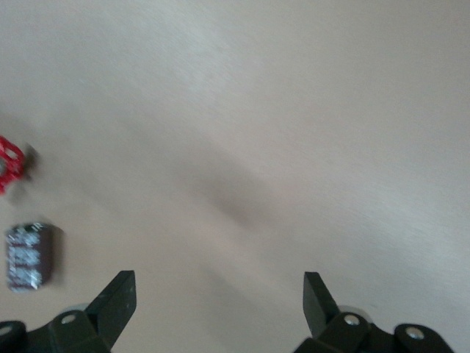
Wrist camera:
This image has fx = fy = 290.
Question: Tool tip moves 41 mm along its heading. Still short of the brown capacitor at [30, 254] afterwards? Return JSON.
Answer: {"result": true}

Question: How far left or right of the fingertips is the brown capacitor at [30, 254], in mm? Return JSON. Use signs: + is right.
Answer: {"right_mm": -148}

